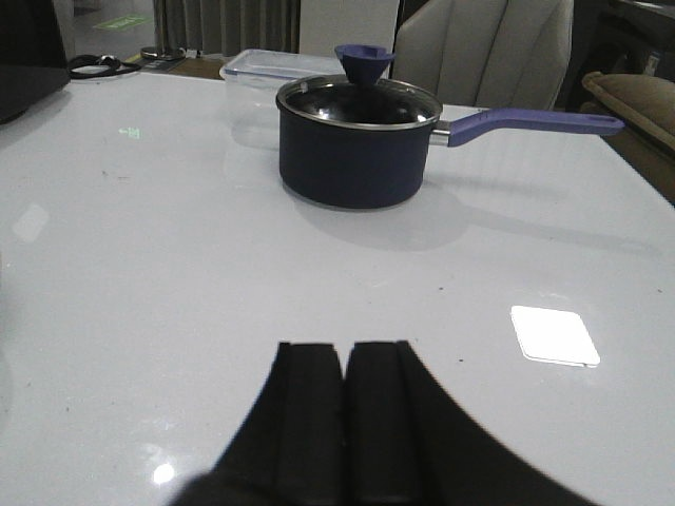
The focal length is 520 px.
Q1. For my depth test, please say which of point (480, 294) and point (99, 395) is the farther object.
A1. point (480, 294)

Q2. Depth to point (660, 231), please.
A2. 21.6 inches

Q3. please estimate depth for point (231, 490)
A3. 2.8 inches

